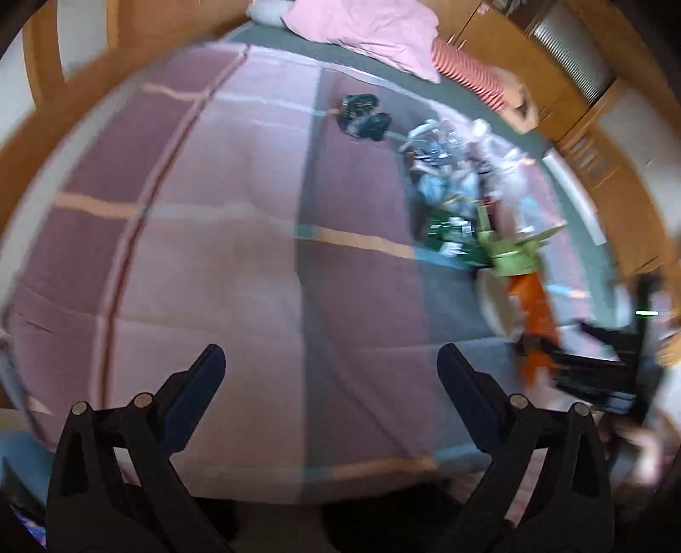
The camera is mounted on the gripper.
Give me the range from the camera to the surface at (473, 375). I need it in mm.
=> From the viewpoint of this photo, the surface at (473, 375) is 80 mm away.
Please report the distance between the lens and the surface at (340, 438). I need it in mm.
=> The photo places the surface at (340, 438) at a depth of 161 mm.
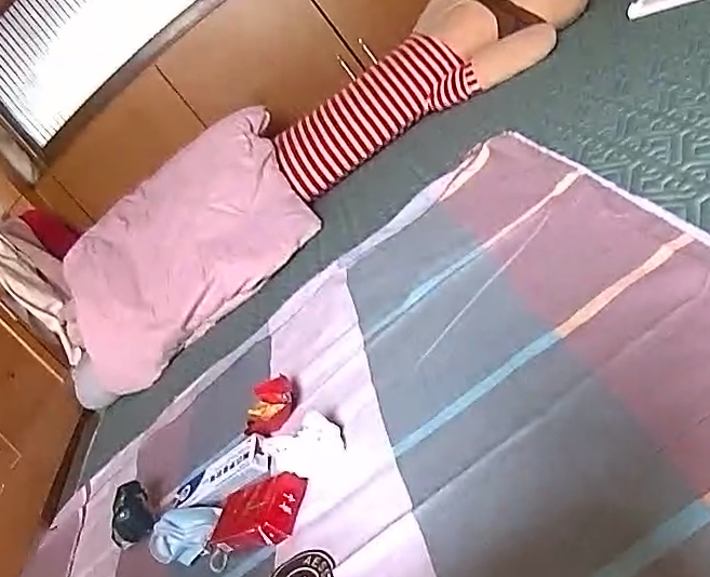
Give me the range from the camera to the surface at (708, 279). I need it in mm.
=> From the viewpoint of this photo, the surface at (708, 279) is 407 mm away.
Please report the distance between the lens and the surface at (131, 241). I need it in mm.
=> The photo places the surface at (131, 241) at a depth of 1267 mm.
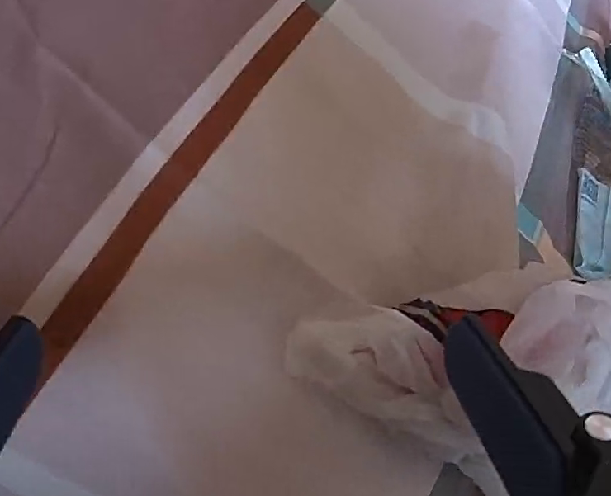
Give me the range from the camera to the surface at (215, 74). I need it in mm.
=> From the viewpoint of this photo, the surface at (215, 74) is 158 mm away.
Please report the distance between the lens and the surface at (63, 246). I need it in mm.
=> The photo places the surface at (63, 246) at a depth of 126 mm.
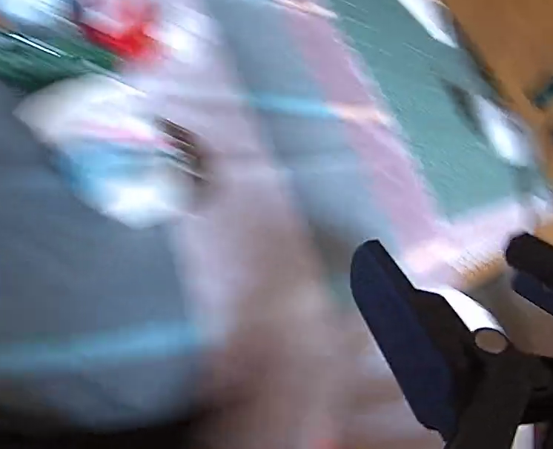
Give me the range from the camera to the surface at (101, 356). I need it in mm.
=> From the viewpoint of this photo, the surface at (101, 356) is 245 mm away.
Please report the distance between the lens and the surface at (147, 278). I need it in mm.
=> The photo places the surface at (147, 278) at a depth of 288 mm.
